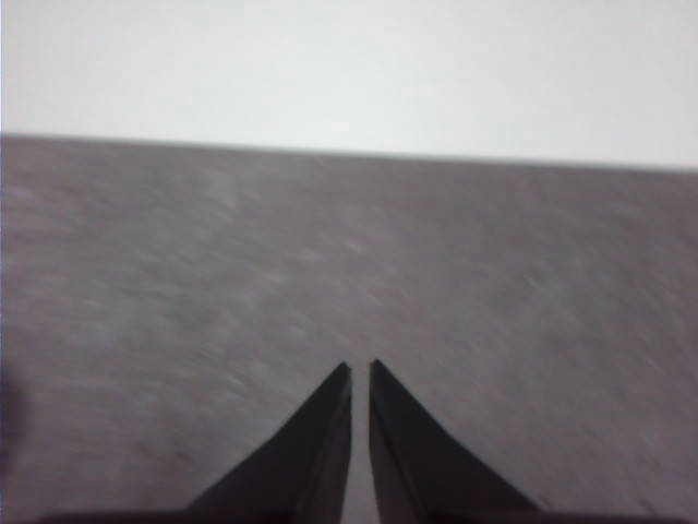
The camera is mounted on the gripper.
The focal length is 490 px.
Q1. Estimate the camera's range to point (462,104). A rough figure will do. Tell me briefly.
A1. The image puts point (462,104) at a depth of 66 centimetres.

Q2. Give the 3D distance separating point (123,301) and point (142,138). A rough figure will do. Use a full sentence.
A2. Measured in 3D, the distance from point (123,301) to point (142,138) is 42 centimetres.

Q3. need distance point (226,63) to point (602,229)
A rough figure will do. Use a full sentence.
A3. A straight line from point (226,63) to point (602,229) would be 51 centimetres long.

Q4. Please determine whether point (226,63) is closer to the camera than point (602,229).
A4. no

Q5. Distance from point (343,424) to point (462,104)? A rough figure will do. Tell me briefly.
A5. Point (462,104) and point (343,424) are 62 centimetres apart.

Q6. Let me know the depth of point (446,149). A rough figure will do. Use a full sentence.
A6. Seen from the camera, point (446,149) lies at a depth of 69 centimetres.

